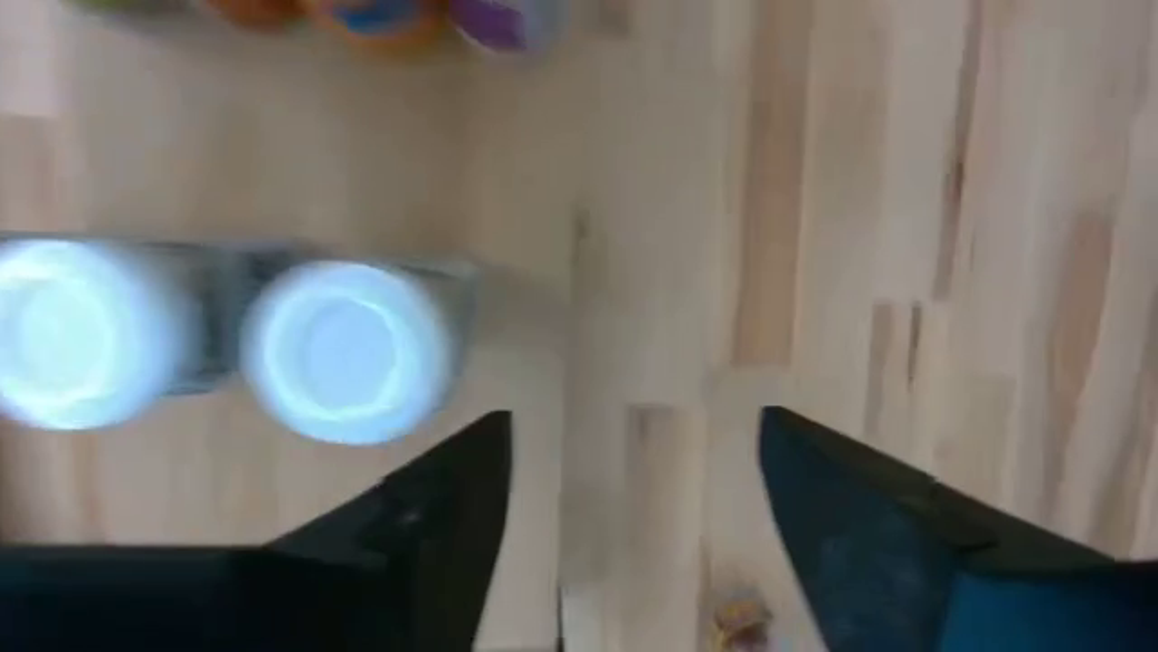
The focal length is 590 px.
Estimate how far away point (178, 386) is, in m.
0.149
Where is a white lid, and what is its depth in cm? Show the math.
Location: (348, 343)
Edges: (242, 341), (455, 365)
Size in the image = √((455 − 242)² + (365 − 341)²) = 214 px
Actual size ≈ 5.0 cm
Distance from the camera = focal length × actual size / size in the image = 590 × 5.0 / 214 = 13.8 cm
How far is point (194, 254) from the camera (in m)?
0.160
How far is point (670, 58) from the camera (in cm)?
27.8
